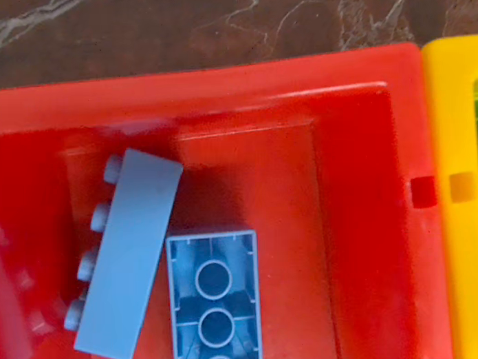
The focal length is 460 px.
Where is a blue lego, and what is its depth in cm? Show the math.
Location: (210, 260)
Edges: (173, 333), (259, 327)
Span in the image = √((259 - 173)² + (333 - 327)²) = 86 px
Actual span ≈ 3.1 cm
Distance = focal length · actual span / span in the image = 460 · 3.1 / 86 = 16.6 cm
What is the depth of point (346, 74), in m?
0.114
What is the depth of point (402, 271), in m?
0.122
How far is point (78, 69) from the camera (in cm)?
18.2
